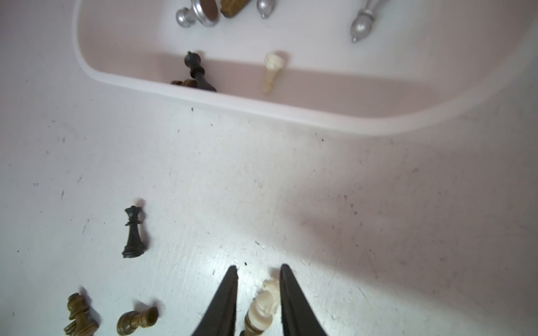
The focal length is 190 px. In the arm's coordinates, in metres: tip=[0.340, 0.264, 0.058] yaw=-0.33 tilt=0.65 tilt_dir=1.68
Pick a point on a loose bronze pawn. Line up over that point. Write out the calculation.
Loose bronze pawn: at (136, 318)
Going straight down, the gripper lands at: (280, 247)
Offset right in the picture: about -0.121 m
Offset up in the picture: about -0.063 m
Picture right, in the arm's axes = (cos(yaw), sin(yaw)) = (cos(-0.33), sin(-0.33)) = (0.946, -0.324)
Picture up, in the arm's axes = (-sin(yaw), cos(yaw)) = (0.324, 0.946)
Move = offset right * picture right + offset up * picture up = -0.121 * (0.946, -0.324) + (-0.063) * (0.324, 0.946) = (-0.135, -0.020) m
Target = tip + move = (0.340, 0.264) + (-0.135, -0.020) = (0.205, 0.244) m
Distance to move = sqrt((-0.135)^2 + (-0.020)^2) = 0.136 m
Already lined up (within 0.02 m)? 0.136 >= 0.02, so no
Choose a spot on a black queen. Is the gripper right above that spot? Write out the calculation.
Black queen: at (133, 232)
Going straight down, the gripper lands at: (280, 247)
Offset right in the picture: about -0.138 m
Offset up in the picture: about 0.002 m
Picture right, in the arm's axes = (cos(yaw), sin(yaw)) = (cos(-0.33), sin(-0.33)) = (0.946, -0.324)
Picture up, in the arm's axes = (-sin(yaw), cos(yaw)) = (0.324, 0.946)
Move = offset right * picture right + offset up * picture up = -0.138 * (0.946, -0.324) + 0.002 * (0.324, 0.946) = (-0.130, 0.047) m
Target = tip + move = (0.340, 0.264) + (-0.130, 0.047) = (0.210, 0.311) m
Distance to move = sqrt((-0.130)^2 + 0.047^2) = 0.138 m
Lined up (within 0.02 m)? 0.138 >= 0.02, so no
